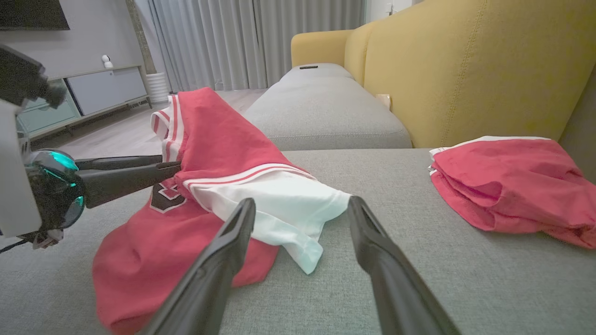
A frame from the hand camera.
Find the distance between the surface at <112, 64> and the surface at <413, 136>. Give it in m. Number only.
3.50
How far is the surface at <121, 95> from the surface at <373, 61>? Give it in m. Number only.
2.57
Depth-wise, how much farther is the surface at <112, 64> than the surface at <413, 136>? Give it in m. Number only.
1.97
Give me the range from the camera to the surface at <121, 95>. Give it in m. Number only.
2.38
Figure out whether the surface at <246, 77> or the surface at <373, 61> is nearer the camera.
surface at <373, 61>
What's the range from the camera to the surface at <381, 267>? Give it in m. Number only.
0.07
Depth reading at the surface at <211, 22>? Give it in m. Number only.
3.28
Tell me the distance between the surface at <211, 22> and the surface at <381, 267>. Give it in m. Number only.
4.22
